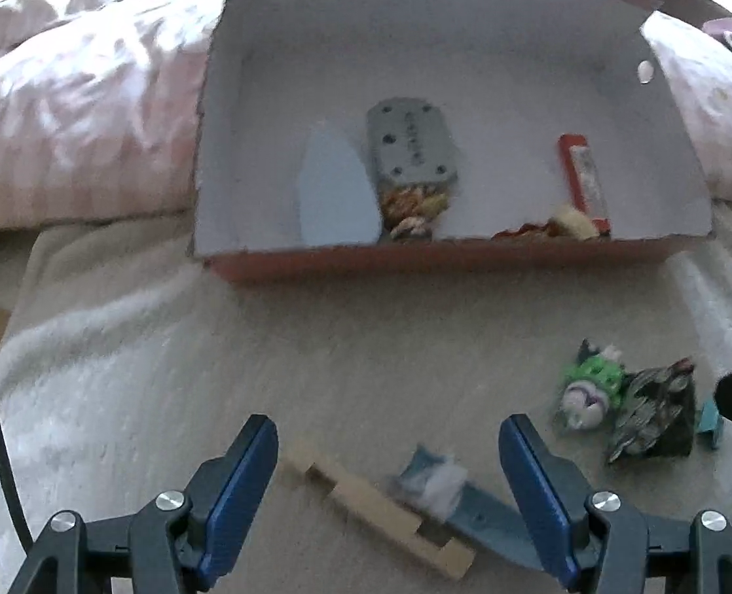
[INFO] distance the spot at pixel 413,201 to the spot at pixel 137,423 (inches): 6.6
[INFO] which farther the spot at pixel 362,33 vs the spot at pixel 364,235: spot at pixel 362,33
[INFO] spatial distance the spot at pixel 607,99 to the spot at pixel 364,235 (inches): 8.8
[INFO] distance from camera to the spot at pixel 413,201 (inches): 7.6
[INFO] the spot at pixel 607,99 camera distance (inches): 9.4
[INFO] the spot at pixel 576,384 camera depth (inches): 5.6
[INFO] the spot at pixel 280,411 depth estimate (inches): 6.2
